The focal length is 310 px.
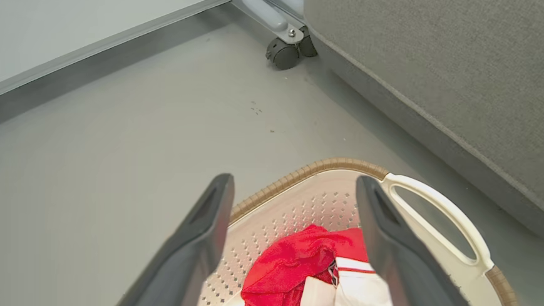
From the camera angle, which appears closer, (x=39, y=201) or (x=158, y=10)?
(x=39, y=201)

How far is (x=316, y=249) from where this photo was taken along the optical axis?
0.33 m

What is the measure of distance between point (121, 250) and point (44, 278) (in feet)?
0.33

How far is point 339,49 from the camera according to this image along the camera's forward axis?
0.47 metres

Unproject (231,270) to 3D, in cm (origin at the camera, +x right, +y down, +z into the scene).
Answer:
(-4.3, 12.7, 32.5)

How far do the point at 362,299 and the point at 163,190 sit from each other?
1.056 ft

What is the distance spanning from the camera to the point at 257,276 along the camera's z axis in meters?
0.34

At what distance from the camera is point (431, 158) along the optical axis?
486mm

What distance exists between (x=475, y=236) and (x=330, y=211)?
0.14 meters

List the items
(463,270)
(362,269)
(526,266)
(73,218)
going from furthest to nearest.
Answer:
(73,218) → (526,266) → (362,269) → (463,270)

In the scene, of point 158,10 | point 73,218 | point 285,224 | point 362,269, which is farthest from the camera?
point 158,10

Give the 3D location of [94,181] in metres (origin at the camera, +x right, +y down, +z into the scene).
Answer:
(-0.273, 0.044, 0.480)

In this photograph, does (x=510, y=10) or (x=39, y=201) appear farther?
(x=39, y=201)

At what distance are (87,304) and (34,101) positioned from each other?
1.368ft

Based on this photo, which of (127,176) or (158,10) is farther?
(158,10)

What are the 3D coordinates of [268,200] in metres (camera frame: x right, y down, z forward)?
(-0.003, 0.045, 0.290)

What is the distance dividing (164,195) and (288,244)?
0.22 m

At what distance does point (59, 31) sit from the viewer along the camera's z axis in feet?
1.69

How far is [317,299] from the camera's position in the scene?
0.34 meters

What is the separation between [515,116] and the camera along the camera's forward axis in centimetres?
29.1

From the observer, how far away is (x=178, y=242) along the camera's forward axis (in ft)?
0.25

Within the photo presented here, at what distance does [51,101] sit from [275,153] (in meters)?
0.44

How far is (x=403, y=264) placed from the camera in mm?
70
